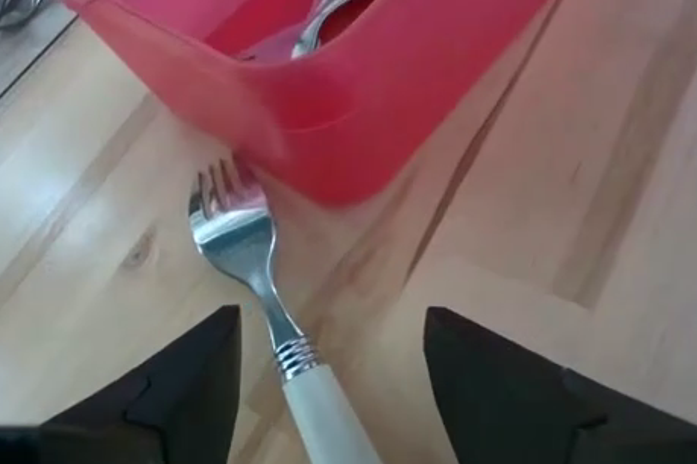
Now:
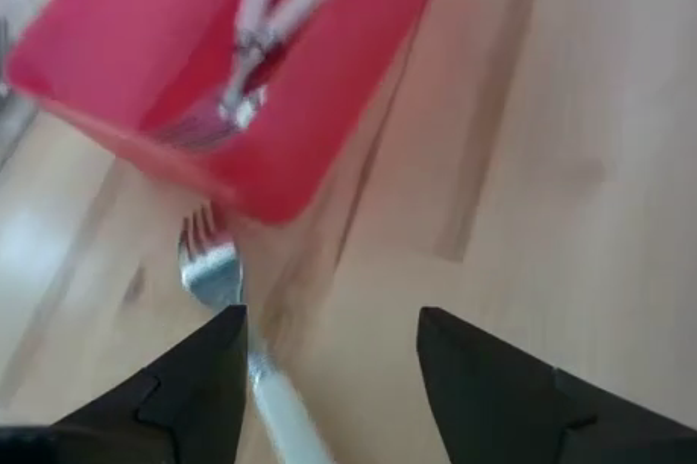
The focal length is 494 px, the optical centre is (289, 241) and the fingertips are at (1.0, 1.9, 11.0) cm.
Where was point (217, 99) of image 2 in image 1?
[292, 38]
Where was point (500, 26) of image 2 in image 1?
[679, 7]
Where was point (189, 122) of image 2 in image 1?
[247, 62]
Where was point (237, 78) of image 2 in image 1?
[319, 18]
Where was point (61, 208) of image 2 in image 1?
[72, 142]
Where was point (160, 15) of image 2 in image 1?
out of view
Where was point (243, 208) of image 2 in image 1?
[292, 181]
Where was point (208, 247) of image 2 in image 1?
[230, 205]
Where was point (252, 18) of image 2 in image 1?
out of view
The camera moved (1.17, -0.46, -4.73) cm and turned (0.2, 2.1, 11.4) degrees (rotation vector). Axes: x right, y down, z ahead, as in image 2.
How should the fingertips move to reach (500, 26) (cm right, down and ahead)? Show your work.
Match in image 1: (679, 7)
Lens distortion: small
Without the rotation = (679, 7) rotated by (-0.2, -2.1, -11.4) degrees = (598, -54)
Shift in x = 598 - 500 = 98 px
Pixels from centre = 598 - 289 = 309 px
Depth = (focal length × move right - pixels from centre × move ahead) / shift = (494 × 1.17 - 309 × (-4.73)) / 98 = (577.98 - (-1461.57)) / 98 = 2039.55 / 98 = 20.8 cm
Right of the camera ≈ 9.0 cm
Down from the camera ≈ -9.2 cm
Offset = (right, down, depth) - fingertips = (9.0, -9.2, 20.8) - (1.0, 1.9, 11.0) = (8.0, -11.1, 9.8) cm
Between the fingers? no
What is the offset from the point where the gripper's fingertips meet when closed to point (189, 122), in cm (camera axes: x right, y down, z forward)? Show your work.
Match in image 1: (247, 62)
Lens distortion: small
Without the rotation = (247, 62) rotated by (-0.2, -2.1, -11.4) degrees = (194, 77)
Shift in y = 77 - 122 = -45 px
Pixels from centre = 77 - 241 = -164 px
Depth = (focal length × move down - pixels from centre × move ahead) / shift = (494 × (-0.46) - (-164) × (-4.73)) / (-45) = (-227.24 - 775.72) / (-45) = -1002.96 / (-45) = 22.3 cm
Right of the camera = (x - centre x) × depth / focal length = (189 - 289) × 22.3 / 494 = -4.5 cm
Down from the camera = (y - centre y) × depth / focal length = (122 - 241) × 22.3 / 494 = -5.4 cm
Offset = (right, down, depth) - fingertips = (-4.5, -5.4, 22.3) - (1.0, 1.9, 11.0) = (-5.5, -7.3, 11.3) cm
Between the fingers? no
